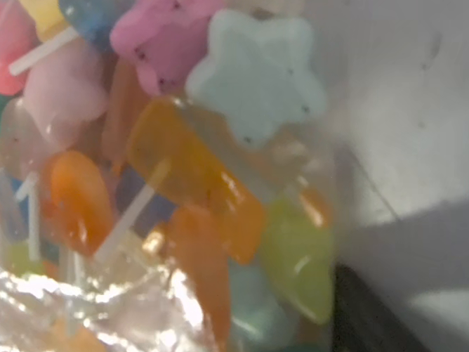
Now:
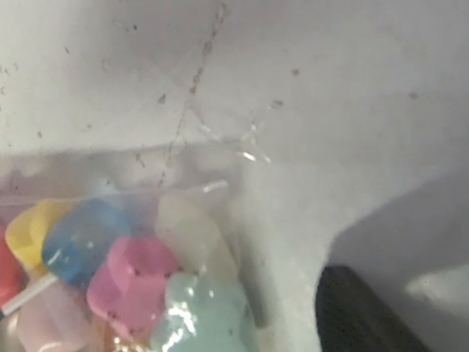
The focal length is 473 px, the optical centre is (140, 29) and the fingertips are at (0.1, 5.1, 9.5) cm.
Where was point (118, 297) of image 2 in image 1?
[148, 34]
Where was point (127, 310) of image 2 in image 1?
[158, 51]
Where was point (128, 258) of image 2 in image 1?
out of view
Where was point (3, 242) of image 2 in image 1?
[13, 1]
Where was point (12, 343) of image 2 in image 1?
[19, 120]
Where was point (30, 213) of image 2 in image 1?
out of view
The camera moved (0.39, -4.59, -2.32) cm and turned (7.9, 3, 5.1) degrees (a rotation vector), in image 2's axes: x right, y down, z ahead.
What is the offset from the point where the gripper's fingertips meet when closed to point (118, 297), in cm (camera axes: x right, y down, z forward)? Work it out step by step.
Match in image 1: (148, 34)
Lens distortion: small, but non-square pixels can throw off triangulation
Estimated depth ≈ 12.2 cm
Right of the camera ≈ -0.6 cm
Down from the camera ≈ 6.5 cm
From the fingertips = (right, down, depth) − fingertips = (-0.6, 6.5, 12.2) − (0.1, 5.1, 9.5) = (-0.7, 1.4, 2.7) cm
Between the fingers? no
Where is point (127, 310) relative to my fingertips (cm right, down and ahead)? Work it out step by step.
Match in image 1: (158, 51)
Lens distortion: small, but non-square pixels can throw off triangulation
Estimated depth ≈ 12.1 cm
Right of the camera ≈ -0.3 cm
Down from the camera ≈ 6.7 cm
From the fingertips = (right, down, depth) − fingertips = (-0.3, 6.7, 12.1) − (0.1, 5.1, 9.5) = (-0.4, 1.6, 2.6) cm
Between the fingers? no
